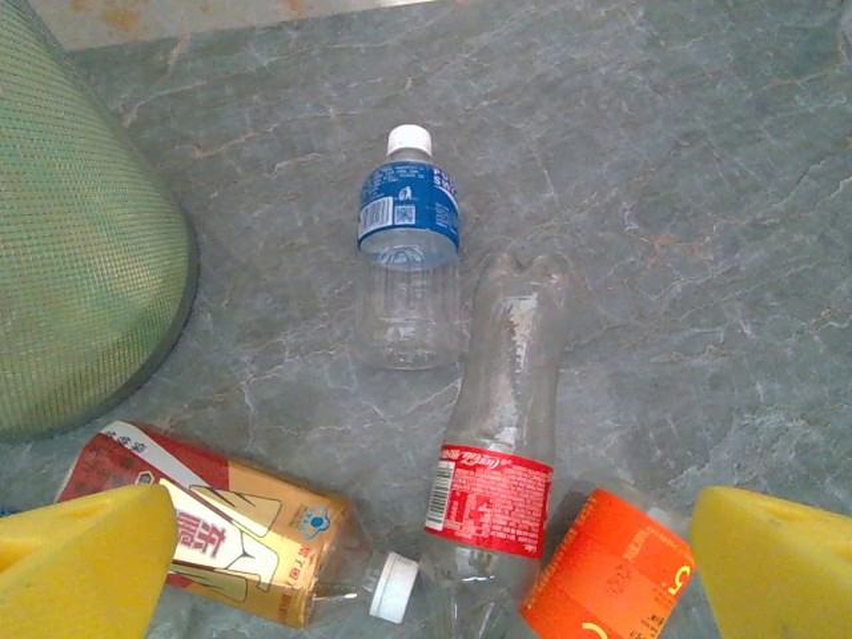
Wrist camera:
If a laser dot intended for the blue-label bottle @ (409, 254) fell on the orange-wrapped bottle @ (606, 574), would the dot be off to the right or left of where it should be?
right
If a flashlight at the blue-label bottle @ (409, 254) were aimed straight at the orange-wrapped bottle @ (606, 574), which way across the photo would its beam point, right or left?
right
